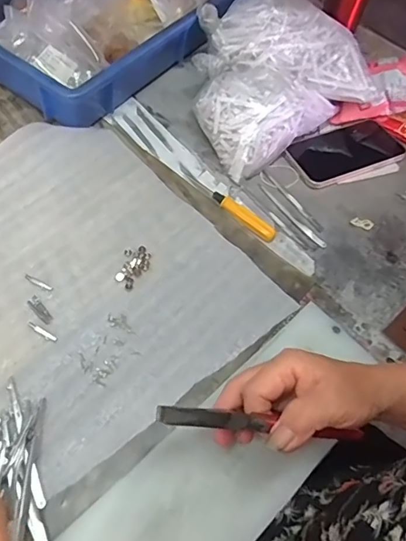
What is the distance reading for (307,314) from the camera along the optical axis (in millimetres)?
468

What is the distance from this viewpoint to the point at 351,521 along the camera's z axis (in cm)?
33.2

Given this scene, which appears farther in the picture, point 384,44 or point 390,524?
point 384,44

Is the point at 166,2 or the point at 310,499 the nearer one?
the point at 310,499

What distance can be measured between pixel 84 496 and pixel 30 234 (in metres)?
0.25

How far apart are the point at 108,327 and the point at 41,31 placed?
1.262 ft

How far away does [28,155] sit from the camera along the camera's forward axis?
51.0 centimetres

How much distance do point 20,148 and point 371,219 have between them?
0.42 m

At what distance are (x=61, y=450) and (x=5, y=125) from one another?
40.3 cm

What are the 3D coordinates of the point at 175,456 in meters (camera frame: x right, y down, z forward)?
(-0.024, 0.149, 0.389)

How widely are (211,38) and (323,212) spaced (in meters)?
0.28

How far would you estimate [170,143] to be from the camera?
1.891 ft

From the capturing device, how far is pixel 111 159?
53.5 cm

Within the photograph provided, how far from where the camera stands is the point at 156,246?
1.613 feet

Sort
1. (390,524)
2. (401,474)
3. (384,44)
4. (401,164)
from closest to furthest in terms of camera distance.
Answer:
1. (390,524)
2. (401,474)
3. (401,164)
4. (384,44)

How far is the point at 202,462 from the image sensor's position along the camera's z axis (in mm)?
388

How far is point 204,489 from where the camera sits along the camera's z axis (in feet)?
1.24

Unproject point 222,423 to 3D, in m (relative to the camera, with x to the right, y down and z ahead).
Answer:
(0.012, 0.102, 0.326)

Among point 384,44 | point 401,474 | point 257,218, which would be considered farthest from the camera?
point 384,44

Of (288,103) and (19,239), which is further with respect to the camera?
(288,103)

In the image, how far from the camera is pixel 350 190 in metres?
0.57

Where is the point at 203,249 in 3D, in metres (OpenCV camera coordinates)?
(-0.001, -0.024, 0.494)

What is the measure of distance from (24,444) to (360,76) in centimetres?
54.9
